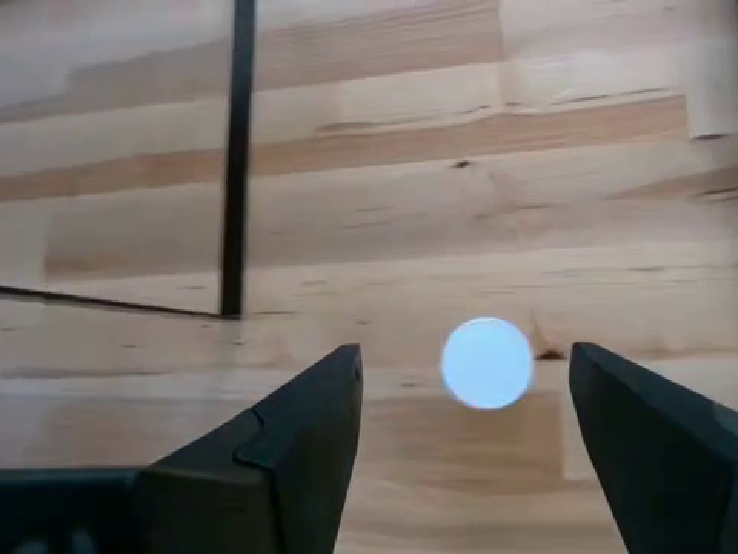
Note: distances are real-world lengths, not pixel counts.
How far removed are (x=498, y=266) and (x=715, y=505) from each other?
0.15m

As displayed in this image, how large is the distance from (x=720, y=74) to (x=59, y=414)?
1.097 ft

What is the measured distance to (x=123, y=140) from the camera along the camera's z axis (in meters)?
0.27

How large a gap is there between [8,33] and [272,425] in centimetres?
33.5

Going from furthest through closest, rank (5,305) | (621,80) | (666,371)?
(5,305), (621,80), (666,371)

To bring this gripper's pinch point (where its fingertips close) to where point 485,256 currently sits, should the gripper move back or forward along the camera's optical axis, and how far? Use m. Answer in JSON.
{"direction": "forward", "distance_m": 0.102}

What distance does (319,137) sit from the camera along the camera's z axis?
9.45 inches

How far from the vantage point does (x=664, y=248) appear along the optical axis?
0.624 feet

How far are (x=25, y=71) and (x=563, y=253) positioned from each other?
301 millimetres

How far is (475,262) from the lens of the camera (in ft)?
0.69

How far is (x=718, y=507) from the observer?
5.6 cm

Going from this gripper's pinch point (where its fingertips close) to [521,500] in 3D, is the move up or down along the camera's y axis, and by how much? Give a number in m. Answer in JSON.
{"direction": "down", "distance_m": 0.069}

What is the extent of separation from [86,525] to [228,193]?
222 millimetres

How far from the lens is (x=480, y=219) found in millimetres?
213

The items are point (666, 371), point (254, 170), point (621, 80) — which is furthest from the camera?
point (254, 170)

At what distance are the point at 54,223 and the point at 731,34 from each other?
0.33m

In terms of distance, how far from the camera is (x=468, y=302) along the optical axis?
208mm

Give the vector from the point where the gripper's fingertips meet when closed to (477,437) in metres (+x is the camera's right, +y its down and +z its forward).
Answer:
(0.021, 0.046, 0.090)

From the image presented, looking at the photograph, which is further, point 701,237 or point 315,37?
point 315,37

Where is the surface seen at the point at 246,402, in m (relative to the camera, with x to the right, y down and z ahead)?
(-0.053, 0.055, 0.226)

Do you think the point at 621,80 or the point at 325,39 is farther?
the point at 325,39

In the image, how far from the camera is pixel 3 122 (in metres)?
0.29

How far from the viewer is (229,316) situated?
0.23m

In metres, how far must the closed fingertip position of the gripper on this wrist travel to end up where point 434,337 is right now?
0.10

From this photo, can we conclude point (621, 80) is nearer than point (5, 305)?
Yes

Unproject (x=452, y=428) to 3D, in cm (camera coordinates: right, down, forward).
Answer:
(3.4, 6.2, 20.0)

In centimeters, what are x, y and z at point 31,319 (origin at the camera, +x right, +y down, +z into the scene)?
(-16.4, 2.1, 26.3)
